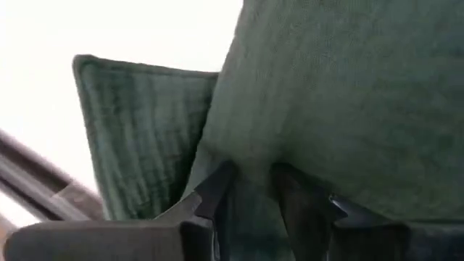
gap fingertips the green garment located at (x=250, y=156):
0.009 m.
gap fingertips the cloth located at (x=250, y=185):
0.007 m.
